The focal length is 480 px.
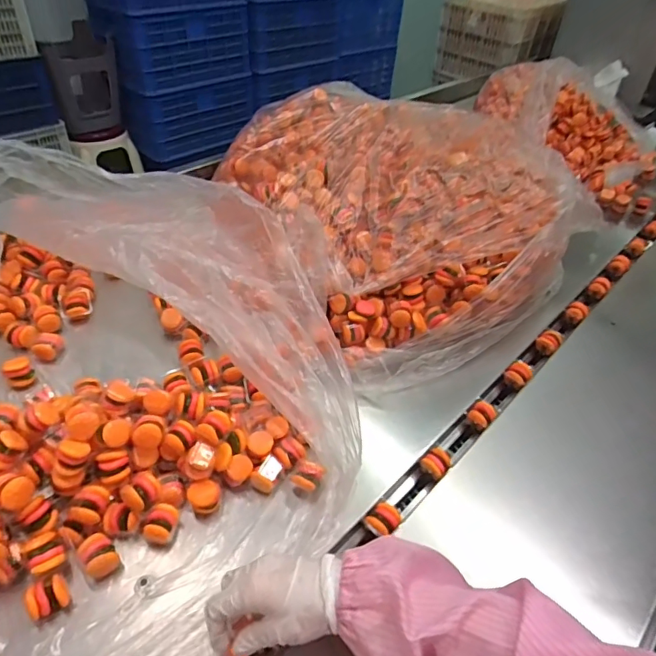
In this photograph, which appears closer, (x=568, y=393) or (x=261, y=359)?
(x=261, y=359)

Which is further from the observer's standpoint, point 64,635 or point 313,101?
point 313,101

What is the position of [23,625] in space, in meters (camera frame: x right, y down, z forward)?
(-0.271, 0.265, 0.426)

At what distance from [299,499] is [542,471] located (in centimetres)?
36.0

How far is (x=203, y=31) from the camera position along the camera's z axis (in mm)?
2018

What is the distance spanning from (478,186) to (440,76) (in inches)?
55.28

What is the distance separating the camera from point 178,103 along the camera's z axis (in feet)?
6.736

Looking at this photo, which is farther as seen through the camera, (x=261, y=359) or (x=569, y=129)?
(x=569, y=129)

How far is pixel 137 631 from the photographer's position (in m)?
0.426

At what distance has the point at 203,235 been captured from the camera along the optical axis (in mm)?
647

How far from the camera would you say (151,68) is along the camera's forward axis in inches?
75.68

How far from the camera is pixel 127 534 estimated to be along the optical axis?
485mm

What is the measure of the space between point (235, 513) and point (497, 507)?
41.0cm

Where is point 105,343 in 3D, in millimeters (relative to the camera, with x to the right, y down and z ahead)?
(-301, 21, 649)

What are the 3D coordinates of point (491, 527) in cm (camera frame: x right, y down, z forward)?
(24.7, 30.2, 72.4)

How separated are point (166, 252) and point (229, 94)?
1.935 meters

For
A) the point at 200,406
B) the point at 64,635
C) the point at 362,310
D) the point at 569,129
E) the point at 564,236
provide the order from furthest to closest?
the point at 569,129
the point at 564,236
the point at 362,310
the point at 200,406
the point at 64,635

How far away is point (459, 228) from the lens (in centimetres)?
69.8

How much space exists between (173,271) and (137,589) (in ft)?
1.092

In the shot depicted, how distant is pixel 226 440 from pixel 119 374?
0.614ft

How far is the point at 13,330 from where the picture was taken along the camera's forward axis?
615mm

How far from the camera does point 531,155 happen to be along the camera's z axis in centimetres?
77.2

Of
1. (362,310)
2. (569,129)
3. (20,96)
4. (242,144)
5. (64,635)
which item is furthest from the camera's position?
(20,96)
